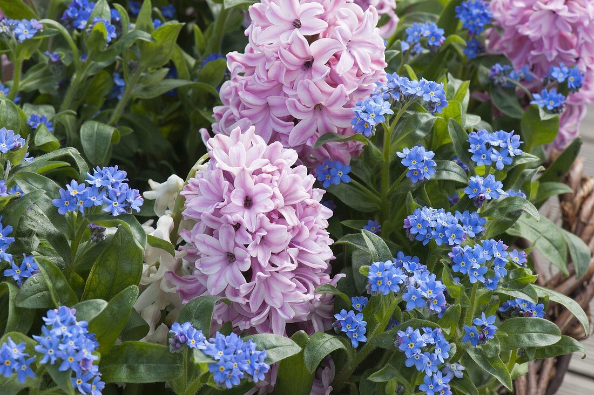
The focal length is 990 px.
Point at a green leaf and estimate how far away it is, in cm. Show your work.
Location: (140, 364)
Opposite edges: (71, 385), (181, 363)
Span in the image = √((181 - 71)² + (385 - 363)²) = 112 px
Physical span ≈ 5.3 cm
Distance from the camera = focal length × physical span / span in the image = 990 × 5.3 / 112 = 46.8 cm
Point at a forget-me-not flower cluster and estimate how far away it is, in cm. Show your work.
Location: (223, 354)
Opposite edges: (169, 331), (265, 372)
Span in the image = √((265 - 169)² + (372 - 331)²) = 104 px
Physical span ≈ 4.7 cm
Distance from the camera = focal length × physical span / span in the image = 990 × 4.7 / 104 = 44.7 cm
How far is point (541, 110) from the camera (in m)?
0.648
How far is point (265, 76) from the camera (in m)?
0.540
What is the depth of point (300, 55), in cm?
53.0
